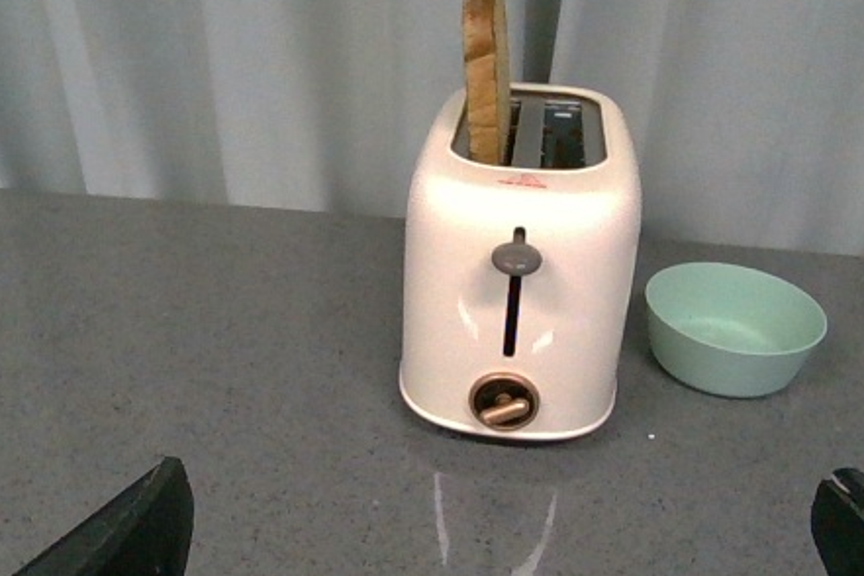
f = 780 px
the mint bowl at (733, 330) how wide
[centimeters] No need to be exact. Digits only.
12
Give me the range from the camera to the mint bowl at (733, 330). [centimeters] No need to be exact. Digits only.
59
